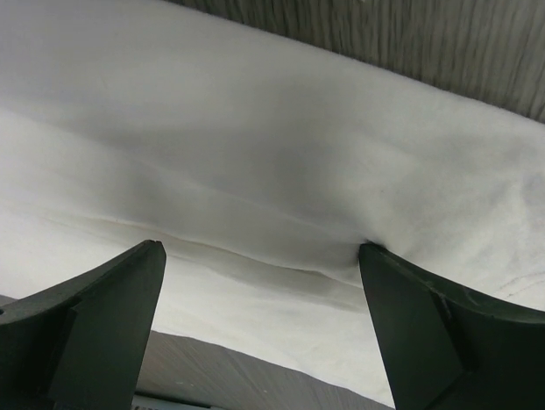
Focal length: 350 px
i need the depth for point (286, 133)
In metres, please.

Approximately 0.113 metres.

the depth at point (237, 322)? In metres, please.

0.218 metres or so.

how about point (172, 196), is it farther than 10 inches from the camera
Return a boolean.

False

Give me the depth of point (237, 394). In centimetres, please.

I'd estimate 40.5 centimetres.

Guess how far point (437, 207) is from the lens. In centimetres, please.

Close to 12.1 centimetres.

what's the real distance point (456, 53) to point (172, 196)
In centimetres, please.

~11.0 centimetres

